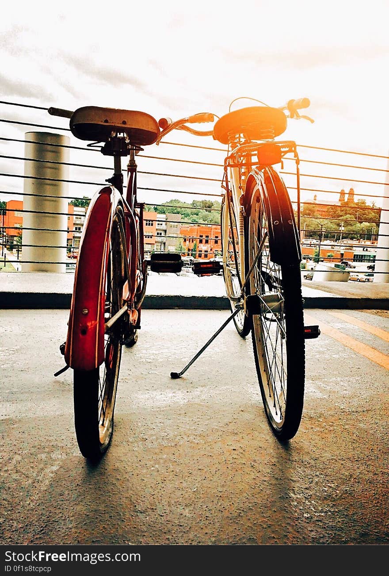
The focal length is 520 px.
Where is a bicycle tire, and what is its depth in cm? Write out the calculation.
Location: (275, 322)
Endpoints: (270, 170), (286, 439)
Apparent span = √((286 − 270)² + (439 − 170)²) = 269 px
Physical span ≈ 68.2 cm
Depth = focal length × physical span / apparent span = 520 × 68.2 / 269 = 131.8 cm
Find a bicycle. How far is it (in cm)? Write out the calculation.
Location: (111, 267)
Endpoints: (88, 457), (128, 112)
Apparent span = √((128 − 88)² + (457 − 112)²) = 347 px
Physical span ≈ 80.3 cm
Depth = focal length × physical span / apparent span = 520 × 80.3 / 347 = 120.3 cm
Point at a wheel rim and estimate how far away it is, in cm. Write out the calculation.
Location: (268, 318)
Endpoints: (256, 192), (278, 427)
Apparent span = √((278 − 256)² + (427 − 192)²) = 236 px
Physical span ≈ 64.2 cm
Depth = focal length × physical span / apparent span = 520 × 64.2 / 236 = 141.5 cm
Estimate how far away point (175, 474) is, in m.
1.114
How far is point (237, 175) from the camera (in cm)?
178.6
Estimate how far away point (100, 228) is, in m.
1.030
